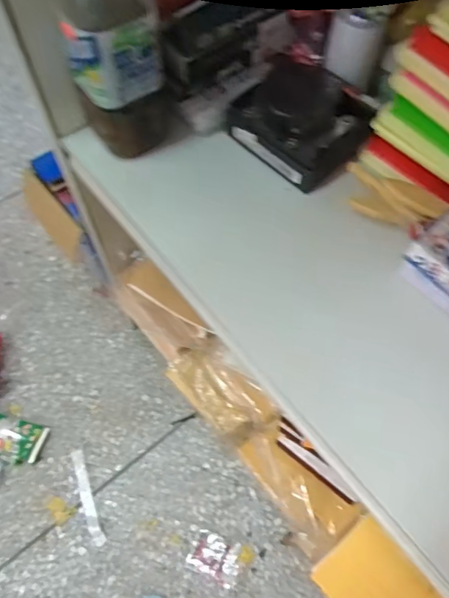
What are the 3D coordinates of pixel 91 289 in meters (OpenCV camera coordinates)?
(-0.326, -0.024, 1.139)

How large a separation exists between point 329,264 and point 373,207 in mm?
87

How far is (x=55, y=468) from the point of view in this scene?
954mm

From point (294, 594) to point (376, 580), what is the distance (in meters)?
0.44

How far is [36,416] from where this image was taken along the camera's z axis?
100.0 cm

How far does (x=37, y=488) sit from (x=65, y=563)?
0.15 metres

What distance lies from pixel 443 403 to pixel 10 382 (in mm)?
902

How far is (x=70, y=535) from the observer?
91.3cm

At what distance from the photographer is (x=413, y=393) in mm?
521

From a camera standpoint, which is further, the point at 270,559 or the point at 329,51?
the point at 270,559

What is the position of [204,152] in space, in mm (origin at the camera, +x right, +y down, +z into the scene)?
(-24, -171, 542)

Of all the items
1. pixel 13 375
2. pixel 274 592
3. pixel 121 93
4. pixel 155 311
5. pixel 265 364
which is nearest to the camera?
pixel 121 93

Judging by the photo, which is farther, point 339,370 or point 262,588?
point 262,588

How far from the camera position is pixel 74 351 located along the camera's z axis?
1058 millimetres

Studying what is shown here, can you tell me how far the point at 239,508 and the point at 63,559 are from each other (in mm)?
351

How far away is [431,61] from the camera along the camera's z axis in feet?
1.42

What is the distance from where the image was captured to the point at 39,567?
885 millimetres

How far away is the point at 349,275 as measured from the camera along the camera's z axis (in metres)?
0.54

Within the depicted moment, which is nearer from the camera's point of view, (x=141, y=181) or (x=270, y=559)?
(x=141, y=181)

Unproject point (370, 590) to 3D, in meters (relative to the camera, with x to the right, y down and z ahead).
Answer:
(0.158, 0.314, 0.501)

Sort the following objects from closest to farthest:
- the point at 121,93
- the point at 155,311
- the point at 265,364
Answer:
1. the point at 121,93
2. the point at 265,364
3. the point at 155,311

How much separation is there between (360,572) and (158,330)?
1.586ft

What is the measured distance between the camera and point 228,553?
89.7 cm
